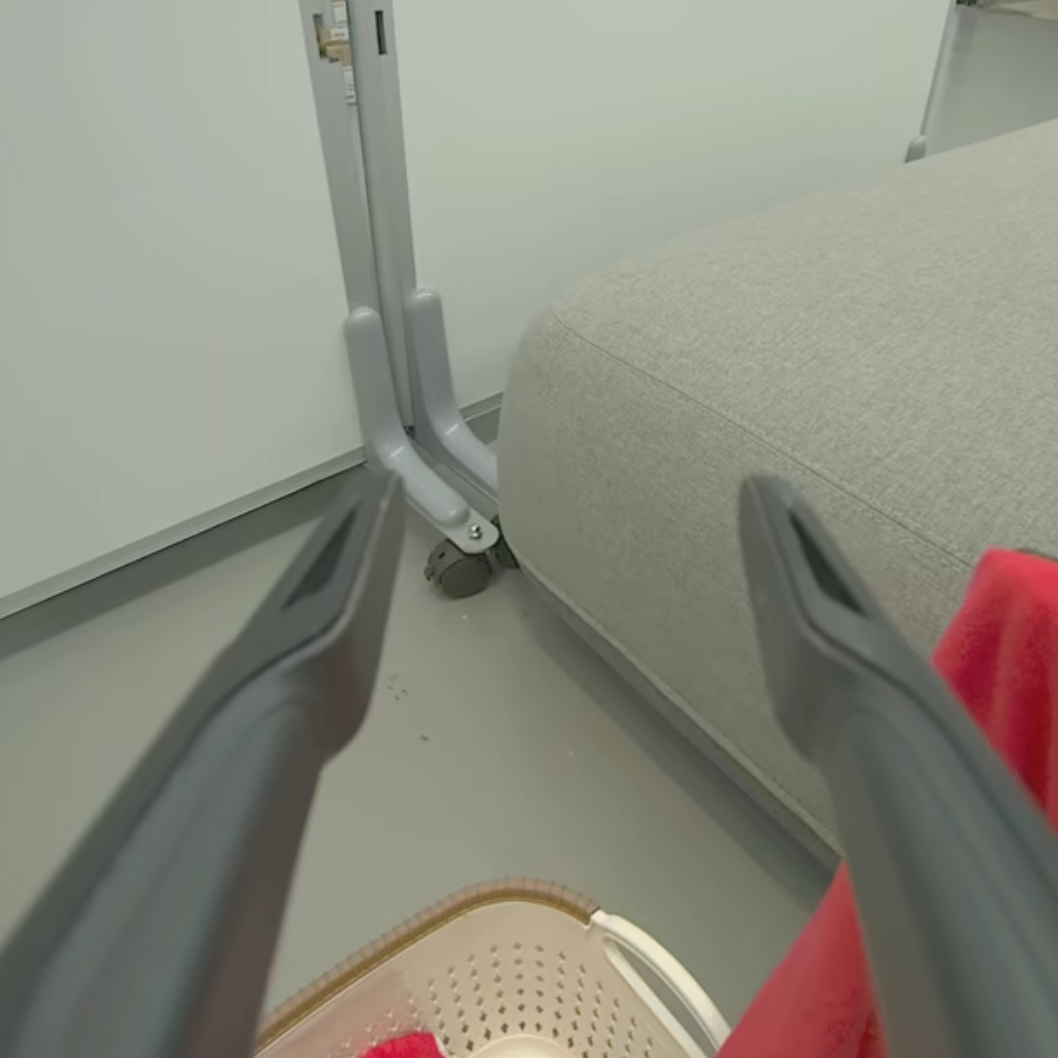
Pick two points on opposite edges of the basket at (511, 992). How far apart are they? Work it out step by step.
Real span ≈ 19.9 cm
Opposite edges: (297, 992), (706, 992)
Span in pixels = 706 - 297 = 409 px
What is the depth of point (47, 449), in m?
0.70
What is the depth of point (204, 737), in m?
0.07
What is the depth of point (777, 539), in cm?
9.2
